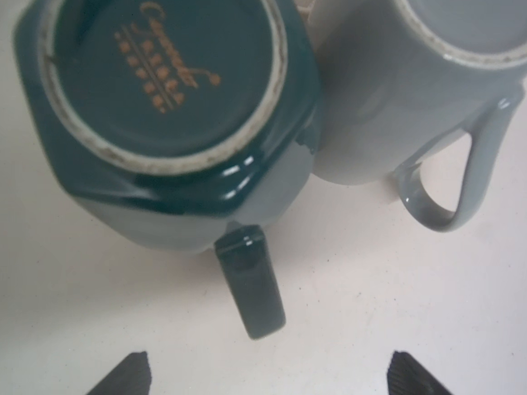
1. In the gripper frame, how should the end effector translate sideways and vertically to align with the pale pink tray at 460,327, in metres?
right 0.111, then down 0.054
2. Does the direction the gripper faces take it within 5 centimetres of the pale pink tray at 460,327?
no
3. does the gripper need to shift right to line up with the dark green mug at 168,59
no
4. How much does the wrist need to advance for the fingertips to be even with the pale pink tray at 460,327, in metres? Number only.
0.059
